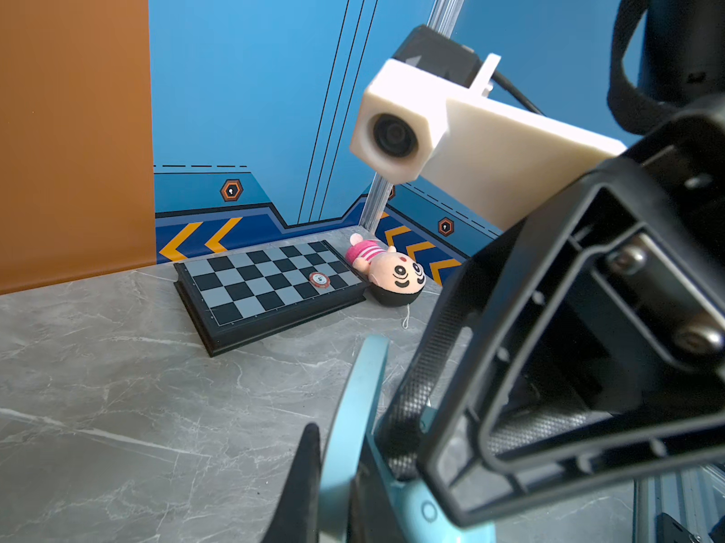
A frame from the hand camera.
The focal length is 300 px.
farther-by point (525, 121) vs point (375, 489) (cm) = 3.9
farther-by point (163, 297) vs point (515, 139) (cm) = 33.5
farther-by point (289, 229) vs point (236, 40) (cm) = 30.1
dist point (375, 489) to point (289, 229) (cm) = 70.7
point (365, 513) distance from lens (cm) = 6.2
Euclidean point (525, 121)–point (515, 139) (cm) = 0.6
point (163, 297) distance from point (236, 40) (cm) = 38.3
